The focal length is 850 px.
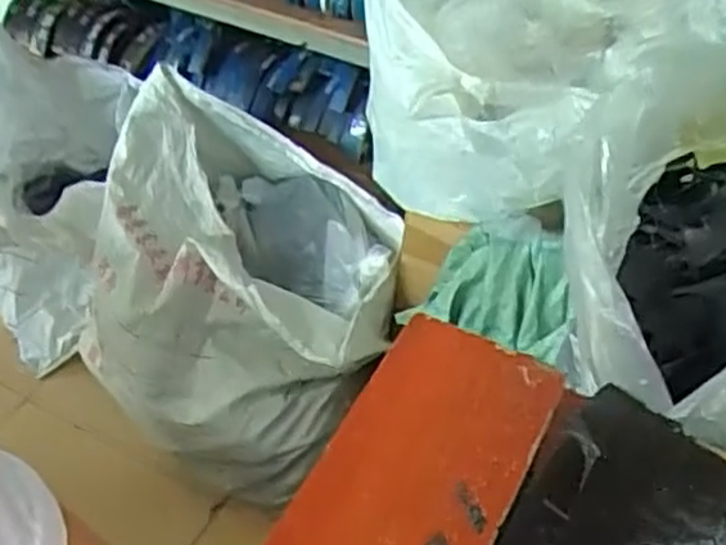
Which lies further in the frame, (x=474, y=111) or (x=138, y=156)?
(x=138, y=156)

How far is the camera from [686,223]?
2.575ft

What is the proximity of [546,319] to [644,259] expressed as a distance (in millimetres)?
529

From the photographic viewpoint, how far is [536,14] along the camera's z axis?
1.063 m

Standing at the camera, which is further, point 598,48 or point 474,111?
point 598,48

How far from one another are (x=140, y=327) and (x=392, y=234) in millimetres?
447

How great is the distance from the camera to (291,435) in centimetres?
142.4

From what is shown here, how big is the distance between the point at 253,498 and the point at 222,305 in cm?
37.7

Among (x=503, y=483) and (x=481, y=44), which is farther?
(x=481, y=44)

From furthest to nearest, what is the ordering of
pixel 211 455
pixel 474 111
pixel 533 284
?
pixel 211 455 > pixel 533 284 > pixel 474 111

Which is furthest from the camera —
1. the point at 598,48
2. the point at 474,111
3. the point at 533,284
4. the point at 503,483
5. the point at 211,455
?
the point at 211,455

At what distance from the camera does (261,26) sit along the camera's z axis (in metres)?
1.183

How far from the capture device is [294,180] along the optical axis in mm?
1484

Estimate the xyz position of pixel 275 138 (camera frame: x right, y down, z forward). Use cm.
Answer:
(-14.6, -22.4, 141.0)

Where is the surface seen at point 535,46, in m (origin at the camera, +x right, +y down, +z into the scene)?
(0.233, -0.305, 1.147)

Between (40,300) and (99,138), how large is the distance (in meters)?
0.345

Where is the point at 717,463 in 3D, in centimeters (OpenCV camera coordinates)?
(21.6, 11.6, 51.8)

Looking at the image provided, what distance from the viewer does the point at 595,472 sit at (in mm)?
497

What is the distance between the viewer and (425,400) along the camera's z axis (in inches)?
20.38

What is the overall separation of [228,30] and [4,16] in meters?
0.474

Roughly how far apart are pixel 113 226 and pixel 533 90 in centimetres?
70.5

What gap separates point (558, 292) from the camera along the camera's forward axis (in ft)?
4.229

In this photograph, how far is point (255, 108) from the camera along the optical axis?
1.485 metres
